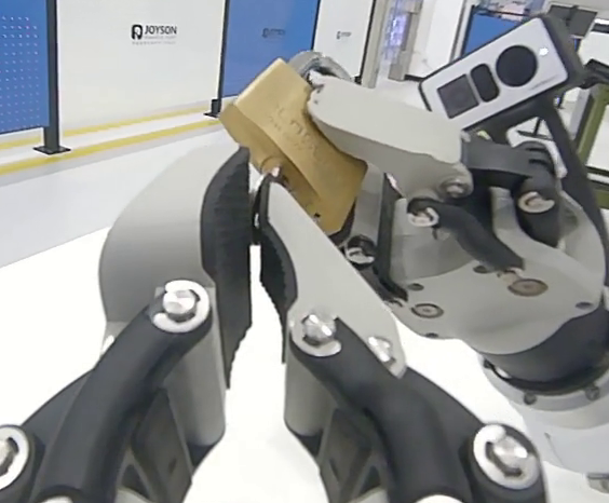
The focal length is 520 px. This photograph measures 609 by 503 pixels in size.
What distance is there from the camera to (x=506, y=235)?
186 mm

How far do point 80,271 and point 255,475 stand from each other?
29.5cm

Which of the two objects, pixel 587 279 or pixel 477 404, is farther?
pixel 477 404

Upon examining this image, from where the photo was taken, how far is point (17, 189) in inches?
79.63

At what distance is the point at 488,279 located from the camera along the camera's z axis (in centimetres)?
19.7

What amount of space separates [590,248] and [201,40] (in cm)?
351.7

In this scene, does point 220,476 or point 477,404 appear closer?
point 220,476

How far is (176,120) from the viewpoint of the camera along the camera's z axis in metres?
3.291

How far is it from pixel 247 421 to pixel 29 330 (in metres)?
0.209

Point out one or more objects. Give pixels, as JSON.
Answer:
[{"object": "padlock", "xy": [280, 127]}]

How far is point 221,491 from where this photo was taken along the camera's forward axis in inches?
13.47

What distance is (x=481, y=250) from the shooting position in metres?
0.186

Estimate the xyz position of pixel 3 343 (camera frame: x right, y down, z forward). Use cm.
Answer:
(-25.0, 7.8, 41.9)

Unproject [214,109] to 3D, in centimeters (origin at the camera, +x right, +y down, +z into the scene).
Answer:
(-66.8, -104.9, 371.9)

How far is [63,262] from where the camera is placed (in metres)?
0.539

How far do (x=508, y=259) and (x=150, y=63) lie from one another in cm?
317.5

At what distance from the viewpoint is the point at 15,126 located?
2293mm
